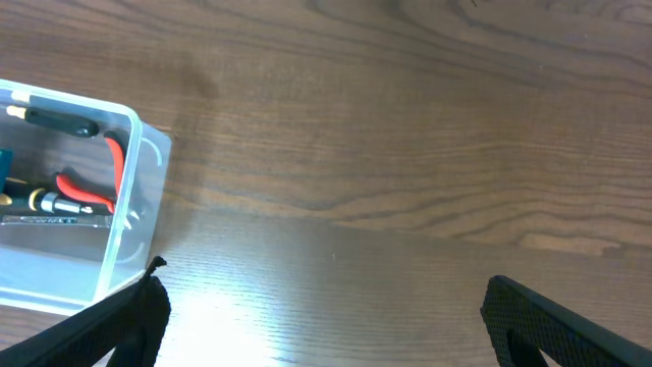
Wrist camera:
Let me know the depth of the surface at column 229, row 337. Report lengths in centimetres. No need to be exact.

Maybe 37 cm.

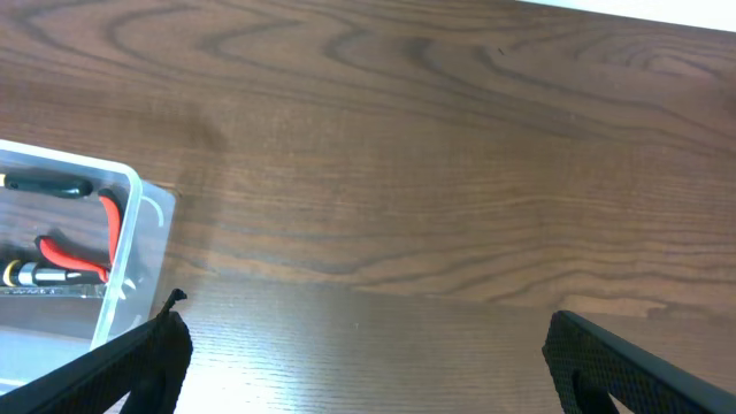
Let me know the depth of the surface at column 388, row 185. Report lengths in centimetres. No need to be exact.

Maybe 40 cm.

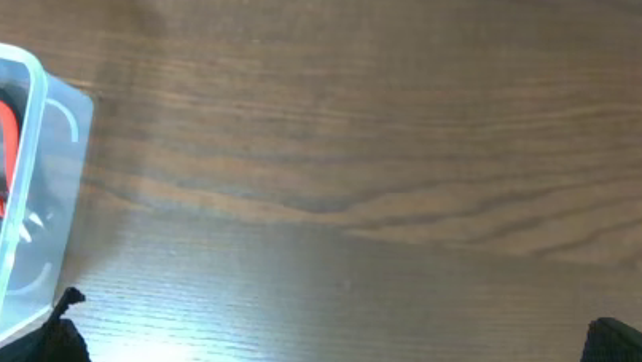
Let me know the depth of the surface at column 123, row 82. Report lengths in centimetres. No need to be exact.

Maybe 38 cm.

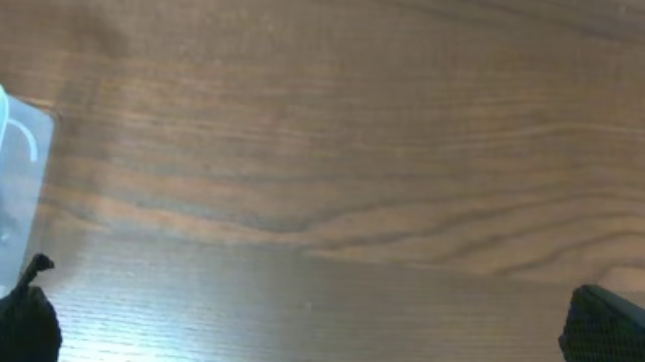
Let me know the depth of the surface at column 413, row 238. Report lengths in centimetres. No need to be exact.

Maybe 40 cm.

